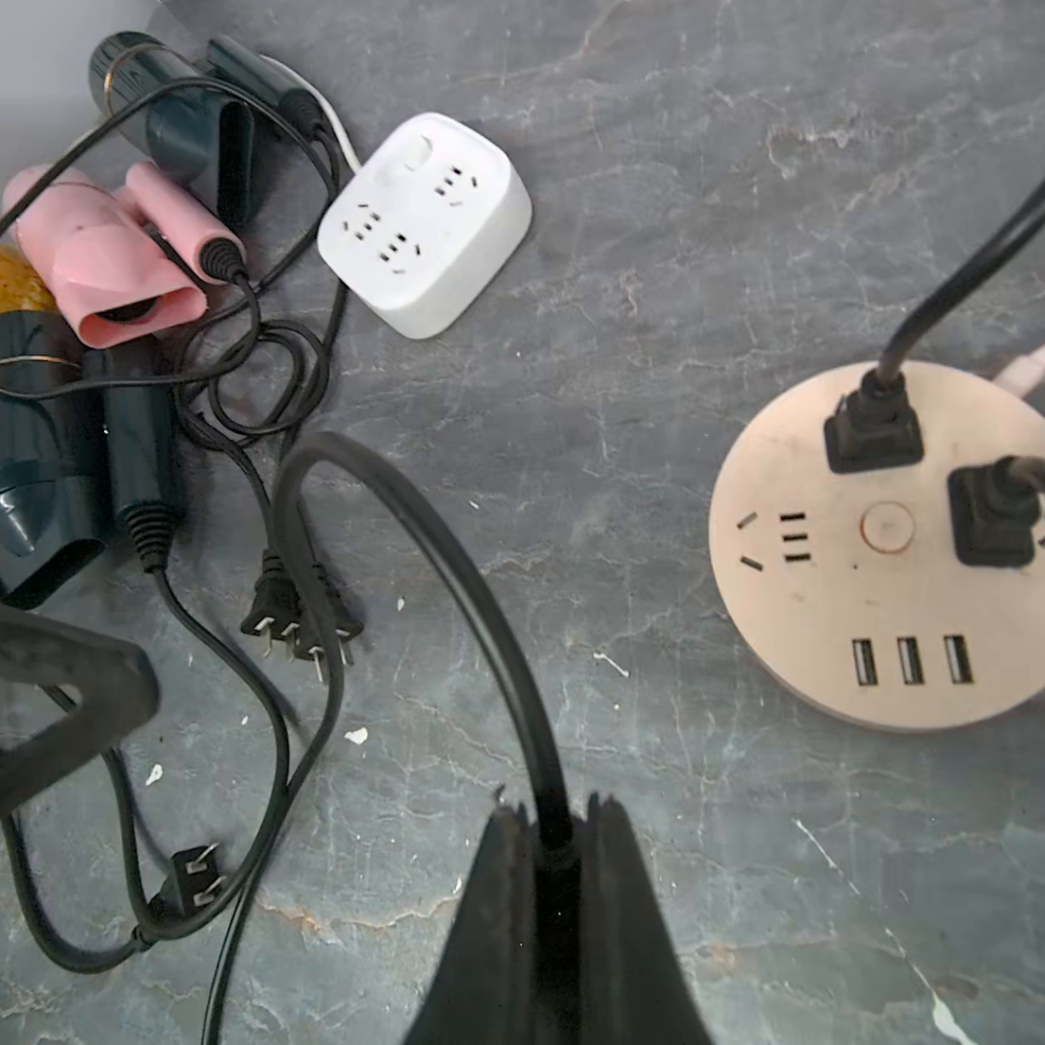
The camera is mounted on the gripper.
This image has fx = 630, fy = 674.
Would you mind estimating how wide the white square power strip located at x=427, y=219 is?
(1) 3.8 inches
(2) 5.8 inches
(1)
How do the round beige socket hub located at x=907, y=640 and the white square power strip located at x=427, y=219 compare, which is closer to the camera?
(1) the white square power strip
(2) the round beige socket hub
(2)
